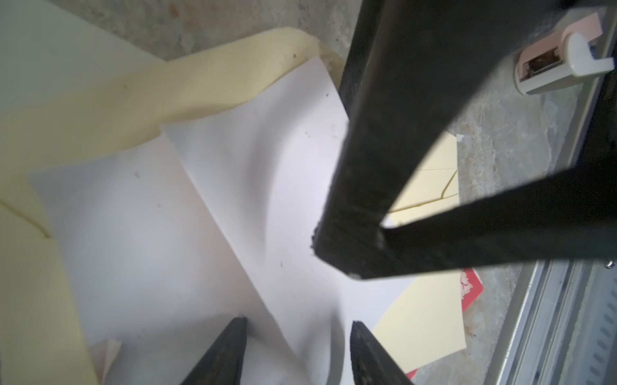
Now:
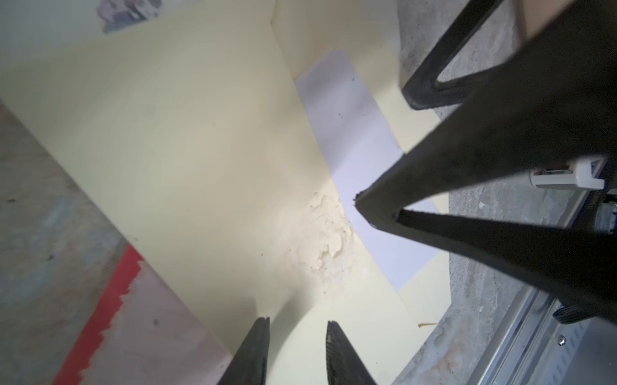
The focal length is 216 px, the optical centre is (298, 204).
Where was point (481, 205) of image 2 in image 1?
[459, 137]
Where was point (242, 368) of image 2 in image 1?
on the gripper
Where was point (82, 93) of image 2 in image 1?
out of view
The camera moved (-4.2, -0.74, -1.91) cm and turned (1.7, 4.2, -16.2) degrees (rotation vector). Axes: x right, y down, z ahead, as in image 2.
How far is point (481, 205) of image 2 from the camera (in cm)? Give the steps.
Same point in image 1: (459, 137)
Lens distortion: small
Without the rotation = (459, 137) rotated by (-1.7, -4.2, 16.2) degrees = (445, 190)
Disparity in x = 445 - 481 = -36 px
Pixels from centre = 445 - 298 = 147 px
Depth = (focal length × move right - pixels from centre × move ahead) / disparity = (216 × (-4.2) - 147 × (-1.91)) / (-36) = (-907.2 - (-280.77)) / (-36) = -626.43 / (-36) = 17.4 cm
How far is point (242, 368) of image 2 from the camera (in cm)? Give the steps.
Same point in image 1: it moves with the camera, so can't triangulate
Estimated depth ≈ 6.2 cm
